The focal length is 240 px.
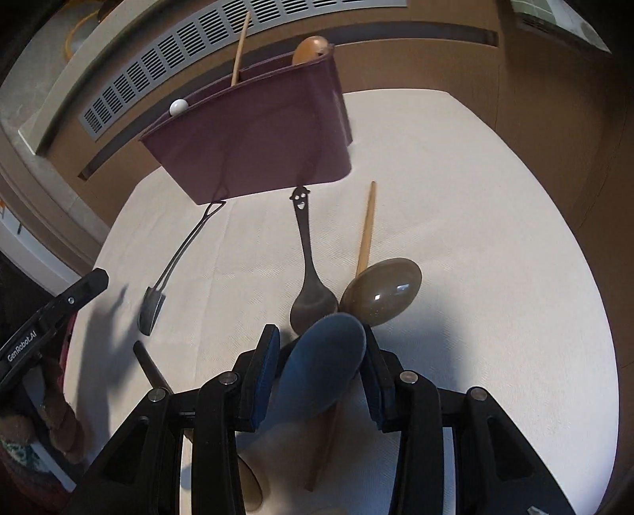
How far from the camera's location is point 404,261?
0.411 ft

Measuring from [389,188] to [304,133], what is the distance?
0.07 meters

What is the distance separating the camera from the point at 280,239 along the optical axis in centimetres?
17.2

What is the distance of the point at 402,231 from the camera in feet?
0.48

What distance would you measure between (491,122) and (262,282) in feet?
1.46

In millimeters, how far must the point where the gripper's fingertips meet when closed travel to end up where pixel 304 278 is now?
37

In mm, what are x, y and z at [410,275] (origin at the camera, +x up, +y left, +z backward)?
(-4, -49, -118)

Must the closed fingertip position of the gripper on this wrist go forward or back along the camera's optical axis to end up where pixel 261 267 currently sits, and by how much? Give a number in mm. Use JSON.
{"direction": "forward", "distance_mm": 35}

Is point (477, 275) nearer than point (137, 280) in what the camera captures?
Yes

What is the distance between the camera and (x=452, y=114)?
0.21m

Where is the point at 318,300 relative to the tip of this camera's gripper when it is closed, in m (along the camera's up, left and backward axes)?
(0.018, -0.001, -0.007)

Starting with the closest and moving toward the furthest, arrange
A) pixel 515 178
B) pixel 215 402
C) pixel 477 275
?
1. pixel 215 402
2. pixel 477 275
3. pixel 515 178

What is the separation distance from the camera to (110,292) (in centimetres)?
21.9

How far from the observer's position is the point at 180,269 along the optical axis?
7.54 inches

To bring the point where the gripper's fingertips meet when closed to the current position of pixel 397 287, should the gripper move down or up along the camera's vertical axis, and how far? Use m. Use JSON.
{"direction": "up", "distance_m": 0.027}

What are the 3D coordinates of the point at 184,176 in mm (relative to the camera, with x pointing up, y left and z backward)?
(89, 127, -200)

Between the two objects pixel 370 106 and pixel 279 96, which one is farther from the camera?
pixel 370 106

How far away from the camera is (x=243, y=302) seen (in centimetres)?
15.2

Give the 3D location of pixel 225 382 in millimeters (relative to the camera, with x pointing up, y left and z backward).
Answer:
(-40, 31, -75)

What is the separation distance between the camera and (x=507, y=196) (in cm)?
13.5

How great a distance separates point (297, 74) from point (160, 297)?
0.660ft

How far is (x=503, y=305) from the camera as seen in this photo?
0.337ft

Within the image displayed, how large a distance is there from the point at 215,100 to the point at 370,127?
0.530ft

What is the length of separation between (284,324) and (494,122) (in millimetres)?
458

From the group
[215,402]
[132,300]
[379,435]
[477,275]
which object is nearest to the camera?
[215,402]

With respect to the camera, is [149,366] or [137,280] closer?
[149,366]

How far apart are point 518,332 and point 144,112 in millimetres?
532
